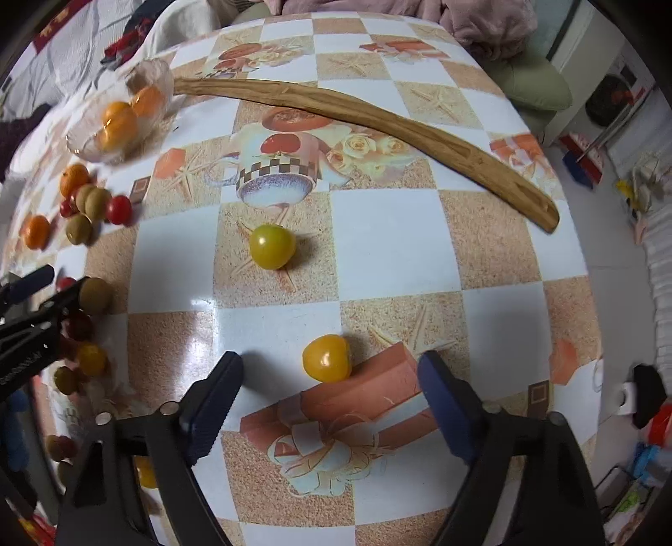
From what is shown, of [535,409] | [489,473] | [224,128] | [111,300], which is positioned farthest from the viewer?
[224,128]

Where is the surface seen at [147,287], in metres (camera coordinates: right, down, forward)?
(-0.112, 0.001, 0.130)

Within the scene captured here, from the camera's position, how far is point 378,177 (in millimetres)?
144

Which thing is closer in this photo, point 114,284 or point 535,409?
point 535,409

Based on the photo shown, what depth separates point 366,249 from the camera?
0.436ft

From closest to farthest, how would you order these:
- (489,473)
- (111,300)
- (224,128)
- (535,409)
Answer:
(489,473), (535,409), (111,300), (224,128)

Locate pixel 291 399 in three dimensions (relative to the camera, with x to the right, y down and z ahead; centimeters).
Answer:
(-1.9, 5.4, 11.6)

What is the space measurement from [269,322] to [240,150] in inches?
4.67

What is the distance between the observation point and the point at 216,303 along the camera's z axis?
0.127 meters

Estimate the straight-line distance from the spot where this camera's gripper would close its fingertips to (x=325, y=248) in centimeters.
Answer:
5.6

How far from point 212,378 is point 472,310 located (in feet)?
0.423

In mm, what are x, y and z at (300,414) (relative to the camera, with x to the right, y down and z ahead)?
(-14, 62, 114)

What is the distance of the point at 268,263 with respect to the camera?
11.8 cm

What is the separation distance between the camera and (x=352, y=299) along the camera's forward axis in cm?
12.7

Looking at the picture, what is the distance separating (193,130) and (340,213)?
5.81 inches

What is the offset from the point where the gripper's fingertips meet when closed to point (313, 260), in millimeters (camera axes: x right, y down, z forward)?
(-9, -50, 3)

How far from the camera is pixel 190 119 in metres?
0.165

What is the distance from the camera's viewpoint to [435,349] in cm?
12.0

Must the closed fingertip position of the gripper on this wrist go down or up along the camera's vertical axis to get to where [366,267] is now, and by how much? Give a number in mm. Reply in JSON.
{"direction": "up", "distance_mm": 46}

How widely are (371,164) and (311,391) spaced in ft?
0.441

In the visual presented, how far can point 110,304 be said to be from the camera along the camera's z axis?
12.8 centimetres

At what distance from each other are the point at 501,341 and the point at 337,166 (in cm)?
14.0

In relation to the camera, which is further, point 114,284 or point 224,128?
point 224,128

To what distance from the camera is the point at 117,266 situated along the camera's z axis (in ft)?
0.441

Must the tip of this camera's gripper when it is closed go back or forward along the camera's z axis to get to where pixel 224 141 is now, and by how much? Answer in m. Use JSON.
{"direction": "forward", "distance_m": 0.026}

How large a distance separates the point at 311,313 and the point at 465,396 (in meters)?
0.080

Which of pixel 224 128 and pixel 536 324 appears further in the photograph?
pixel 224 128
